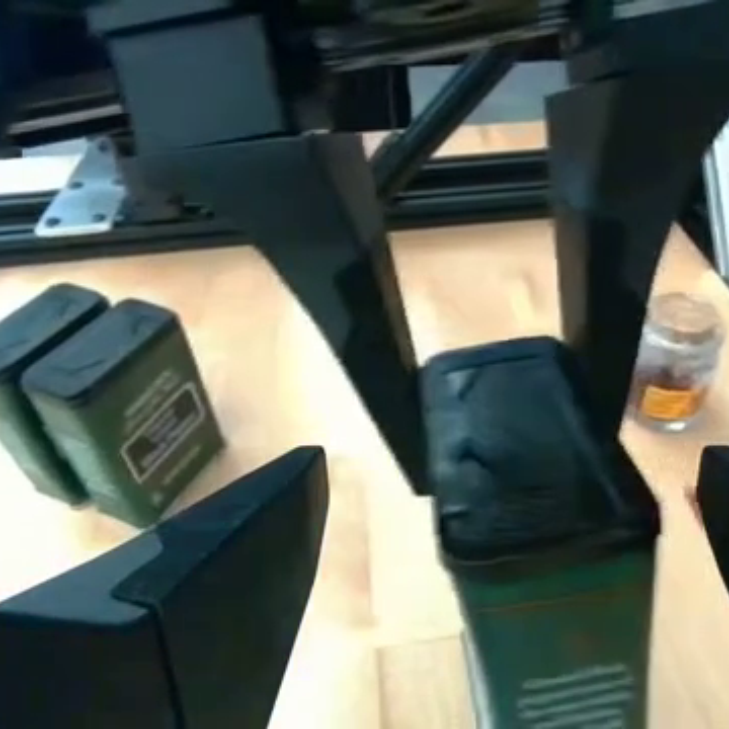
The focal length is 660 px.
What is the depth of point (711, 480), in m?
0.103
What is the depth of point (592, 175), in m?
0.101
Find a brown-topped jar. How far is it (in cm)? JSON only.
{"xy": [679, 347], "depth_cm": 29.2}
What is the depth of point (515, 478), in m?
0.096
